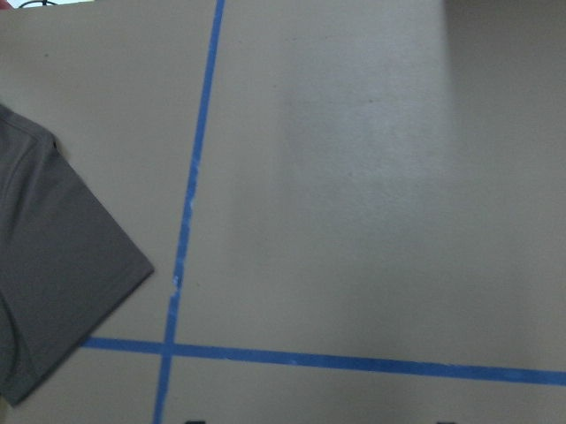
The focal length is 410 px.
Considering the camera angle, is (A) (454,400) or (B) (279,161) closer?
(A) (454,400)

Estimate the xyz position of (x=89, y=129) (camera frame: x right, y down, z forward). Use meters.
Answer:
(-0.215, -0.090, 0.452)

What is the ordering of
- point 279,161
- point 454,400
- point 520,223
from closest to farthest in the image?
1. point 454,400
2. point 520,223
3. point 279,161

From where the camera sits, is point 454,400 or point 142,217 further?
point 142,217

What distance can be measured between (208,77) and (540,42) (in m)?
0.33

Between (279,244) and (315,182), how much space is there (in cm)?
6.8

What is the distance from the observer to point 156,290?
37.9 centimetres

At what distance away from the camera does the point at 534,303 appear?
0.32 meters

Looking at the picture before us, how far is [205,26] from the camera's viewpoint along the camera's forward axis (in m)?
0.47

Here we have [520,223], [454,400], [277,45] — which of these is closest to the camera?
[454,400]

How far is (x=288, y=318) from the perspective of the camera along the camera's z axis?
350mm

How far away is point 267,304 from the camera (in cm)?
35.7

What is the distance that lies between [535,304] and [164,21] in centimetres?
48.0

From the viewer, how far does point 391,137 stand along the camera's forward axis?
0.39 m

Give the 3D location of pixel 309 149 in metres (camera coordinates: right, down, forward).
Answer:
(0.024, -0.059, 0.398)

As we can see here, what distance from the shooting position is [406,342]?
0.33m

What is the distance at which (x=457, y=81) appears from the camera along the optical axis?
393mm

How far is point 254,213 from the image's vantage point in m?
0.39

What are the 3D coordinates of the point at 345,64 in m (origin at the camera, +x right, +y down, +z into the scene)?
(0.063, -0.151, 0.421)

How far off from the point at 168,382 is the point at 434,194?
28.4 cm

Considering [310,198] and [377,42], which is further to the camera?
[377,42]

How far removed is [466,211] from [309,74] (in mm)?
206

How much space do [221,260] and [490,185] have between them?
248mm
